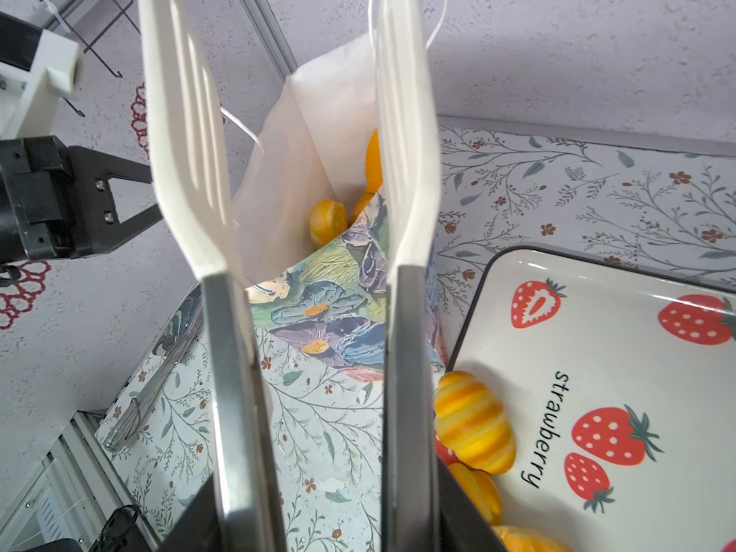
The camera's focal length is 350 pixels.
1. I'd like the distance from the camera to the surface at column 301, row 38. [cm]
64.8 cm
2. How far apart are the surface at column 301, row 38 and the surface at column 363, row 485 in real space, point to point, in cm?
70.5 cm
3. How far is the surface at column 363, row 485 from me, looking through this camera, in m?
0.393 m
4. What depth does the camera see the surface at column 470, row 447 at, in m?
0.337 m
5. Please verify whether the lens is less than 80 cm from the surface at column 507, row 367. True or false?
True
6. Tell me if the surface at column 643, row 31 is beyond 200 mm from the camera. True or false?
True
